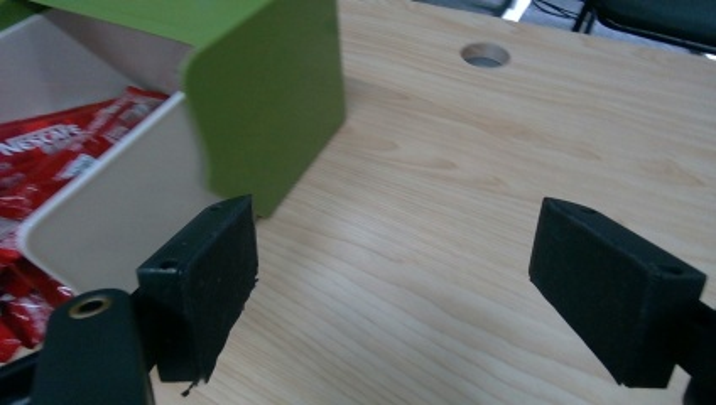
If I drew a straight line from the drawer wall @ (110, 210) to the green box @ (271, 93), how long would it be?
roughly 10.5 centimeters
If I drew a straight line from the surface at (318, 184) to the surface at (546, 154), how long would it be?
roughly 18.1 centimeters
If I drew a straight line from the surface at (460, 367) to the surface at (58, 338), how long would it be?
roughly 18.5 centimeters
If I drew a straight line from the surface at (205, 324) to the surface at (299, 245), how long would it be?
roughly 17.5 centimeters
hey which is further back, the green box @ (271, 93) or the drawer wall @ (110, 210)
It would be the green box.
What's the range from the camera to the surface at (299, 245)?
The camera is 24.5 centimeters from the surface at (299, 245).
